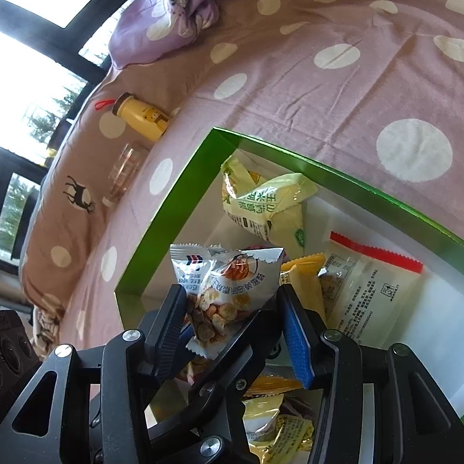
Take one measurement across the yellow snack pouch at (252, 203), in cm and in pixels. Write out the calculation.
Physical size ~ 6.6 cm
Opposite edges: (222, 196), (302, 217)
Size in the image = sqrt((302 - 222)**2 + (217 - 196)**2) = 83 px
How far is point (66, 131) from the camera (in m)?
1.01
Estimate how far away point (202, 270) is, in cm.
11.8
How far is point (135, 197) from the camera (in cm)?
45.5
